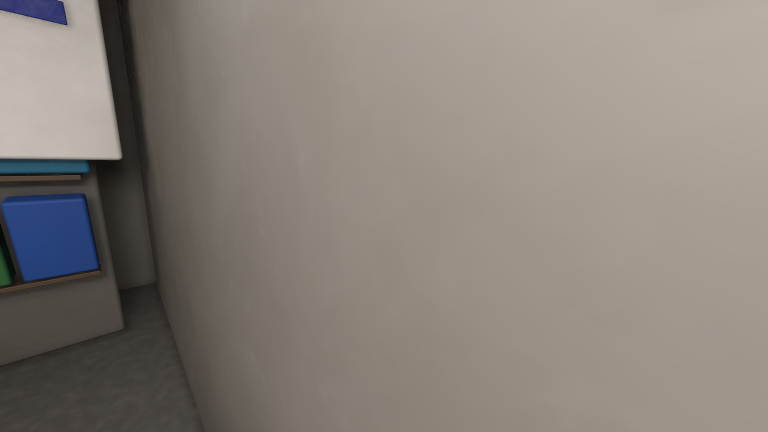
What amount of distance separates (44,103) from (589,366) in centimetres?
183.8

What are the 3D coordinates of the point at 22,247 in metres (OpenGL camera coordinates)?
(-1.598, -0.139, -1.218)

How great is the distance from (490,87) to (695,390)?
169 millimetres

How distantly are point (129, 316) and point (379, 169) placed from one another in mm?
2351

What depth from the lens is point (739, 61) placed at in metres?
0.098

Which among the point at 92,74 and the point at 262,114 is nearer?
the point at 262,114

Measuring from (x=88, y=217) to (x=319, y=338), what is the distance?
1685mm

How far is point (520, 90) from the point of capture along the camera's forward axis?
0.488 feet

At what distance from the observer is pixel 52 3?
1041mm

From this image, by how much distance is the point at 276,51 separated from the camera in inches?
13.11

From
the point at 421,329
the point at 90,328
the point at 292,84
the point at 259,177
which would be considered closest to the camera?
the point at 421,329

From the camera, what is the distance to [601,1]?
0.398 ft

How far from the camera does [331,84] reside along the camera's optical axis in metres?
0.265

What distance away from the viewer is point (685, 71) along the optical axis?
4.20 inches

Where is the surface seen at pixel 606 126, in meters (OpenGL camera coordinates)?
(0.101, 0.041, -0.125)

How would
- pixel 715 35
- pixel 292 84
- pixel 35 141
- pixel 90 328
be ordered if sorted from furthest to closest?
pixel 90 328 > pixel 35 141 > pixel 292 84 > pixel 715 35

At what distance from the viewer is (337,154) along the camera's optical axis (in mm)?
272

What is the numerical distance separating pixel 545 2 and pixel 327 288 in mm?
300

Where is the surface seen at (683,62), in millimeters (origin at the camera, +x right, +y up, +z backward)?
(116, 60, -107)

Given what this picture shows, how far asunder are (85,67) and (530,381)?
1.810 metres

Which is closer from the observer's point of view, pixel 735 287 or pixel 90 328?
pixel 735 287

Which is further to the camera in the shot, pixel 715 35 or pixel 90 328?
pixel 90 328

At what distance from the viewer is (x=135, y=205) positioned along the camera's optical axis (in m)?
1.907
